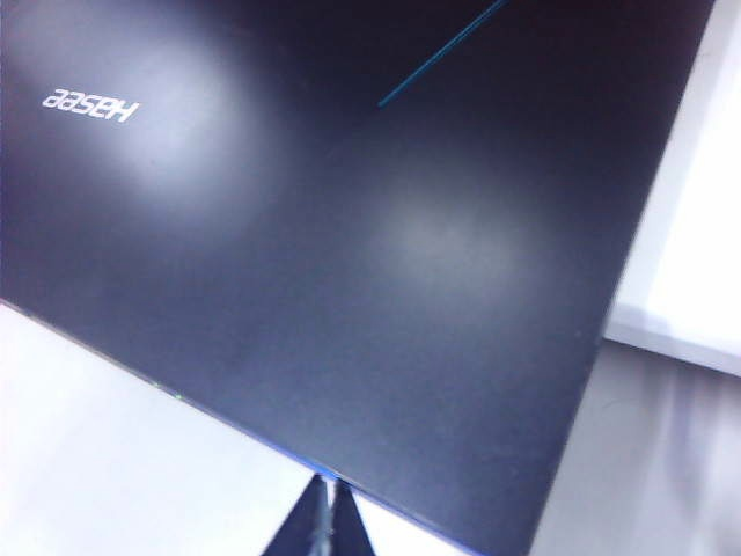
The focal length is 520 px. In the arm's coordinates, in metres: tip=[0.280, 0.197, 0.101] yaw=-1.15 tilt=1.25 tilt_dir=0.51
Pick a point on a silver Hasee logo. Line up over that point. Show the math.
Silver Hasee logo: at (71, 101)
Where the gripper would land: (327, 481)
Error right in the picture ~ -0.104 m
Error up in the picture ~ 0.137 m
Picture right, in the arm's axes = (cos(yaw), sin(yaw)) = (cos(-1.15), sin(-1.15)) = (0.408, -0.913)
Picture up, in the arm's axes = (-sin(yaw), cos(yaw)) = (0.913, 0.408)
Move = error right * picture right + error up * picture up = -0.104 * (0.408, -0.913) + 0.137 * (0.913, 0.408) = (0.083, 0.151) m
Goal = tip + move = (0.280, 0.197) + (0.083, 0.151) = (0.363, 0.348) m
Distance to move = sqrt(0.083**2 + 0.151**2) = 0.172 m
Lined up already (within 0.02 m)? 0.172 >= 0.02, so no
